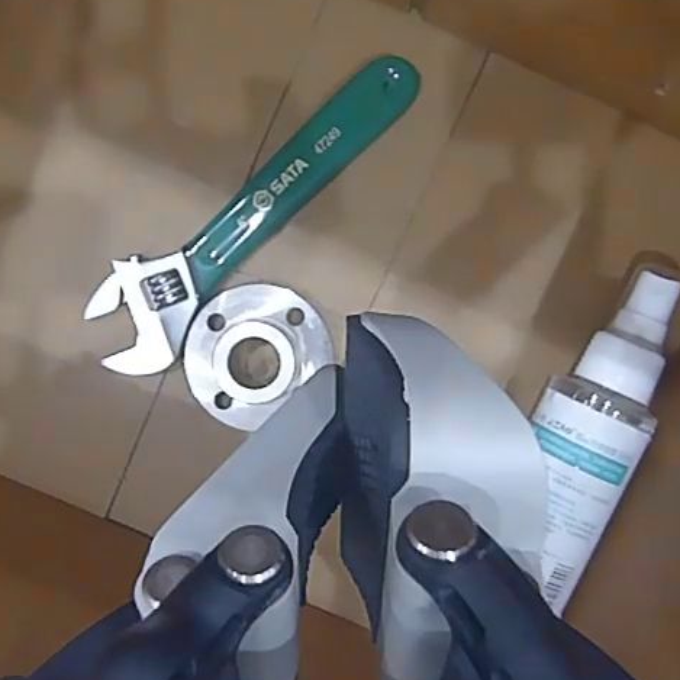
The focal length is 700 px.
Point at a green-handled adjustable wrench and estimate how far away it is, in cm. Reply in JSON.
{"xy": [164, 293], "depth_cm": 25.5}
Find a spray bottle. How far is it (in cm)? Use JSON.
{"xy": [595, 426], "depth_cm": 22.7}
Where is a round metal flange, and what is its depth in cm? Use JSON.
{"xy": [260, 341], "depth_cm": 26.4}
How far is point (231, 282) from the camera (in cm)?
26.3
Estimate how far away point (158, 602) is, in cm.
8.3
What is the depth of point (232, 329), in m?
0.255
